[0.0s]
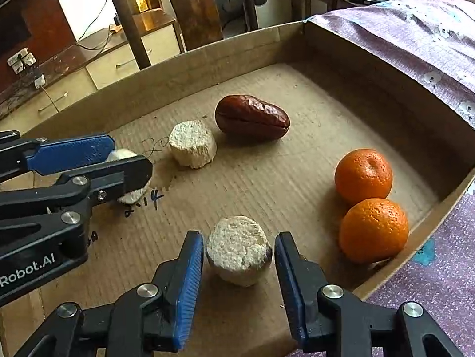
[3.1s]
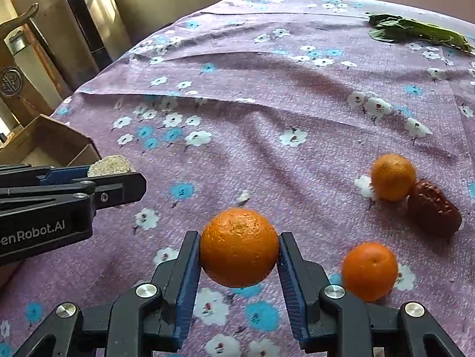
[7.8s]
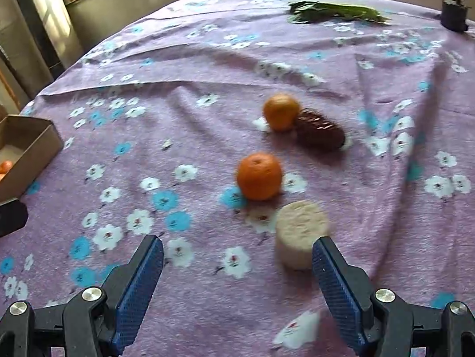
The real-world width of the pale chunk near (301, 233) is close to 0.030 m.
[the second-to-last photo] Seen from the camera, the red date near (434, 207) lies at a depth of 0.139 m.
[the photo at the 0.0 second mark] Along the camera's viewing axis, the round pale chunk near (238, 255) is 0.109 m out.
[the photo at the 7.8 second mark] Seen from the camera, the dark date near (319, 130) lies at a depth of 0.204 m.
